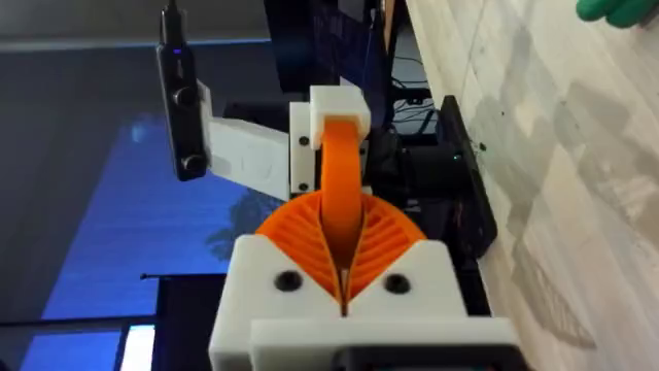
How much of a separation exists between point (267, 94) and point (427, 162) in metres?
2.62

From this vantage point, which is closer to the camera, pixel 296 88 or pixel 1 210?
pixel 296 88

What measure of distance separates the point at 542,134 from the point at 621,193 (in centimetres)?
8.7

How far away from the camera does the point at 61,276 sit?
7.205 feet

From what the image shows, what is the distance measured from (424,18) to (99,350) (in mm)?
2328

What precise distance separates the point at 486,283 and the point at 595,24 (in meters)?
0.27

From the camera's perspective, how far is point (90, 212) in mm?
2384

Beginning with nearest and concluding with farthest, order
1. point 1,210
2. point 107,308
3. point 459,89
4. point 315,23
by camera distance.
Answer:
point 459,89
point 315,23
point 107,308
point 1,210

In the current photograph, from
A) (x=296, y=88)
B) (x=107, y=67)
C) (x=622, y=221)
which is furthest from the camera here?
(x=107, y=67)

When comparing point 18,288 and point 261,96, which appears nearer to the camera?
point 18,288

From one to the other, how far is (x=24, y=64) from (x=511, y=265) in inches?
150.69

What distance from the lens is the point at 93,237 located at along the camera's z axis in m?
2.31

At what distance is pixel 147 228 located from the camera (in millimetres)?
2350

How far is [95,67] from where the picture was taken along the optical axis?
9.780 ft

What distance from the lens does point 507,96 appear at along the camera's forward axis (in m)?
0.34

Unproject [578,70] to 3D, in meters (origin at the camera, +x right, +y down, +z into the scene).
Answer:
(0.160, -0.072, 0.246)

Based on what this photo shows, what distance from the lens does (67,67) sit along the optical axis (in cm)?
296.5

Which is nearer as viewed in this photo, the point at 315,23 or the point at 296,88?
the point at 315,23

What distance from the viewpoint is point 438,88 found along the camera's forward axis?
0.55 meters

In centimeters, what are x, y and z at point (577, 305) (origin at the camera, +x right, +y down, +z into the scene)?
(16.6, 8.6, 25.6)

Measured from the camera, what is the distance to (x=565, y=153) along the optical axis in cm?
26.2

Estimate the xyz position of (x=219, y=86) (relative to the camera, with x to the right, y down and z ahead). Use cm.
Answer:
(-89.6, -73.6, 294.8)

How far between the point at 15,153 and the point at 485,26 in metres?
3.21
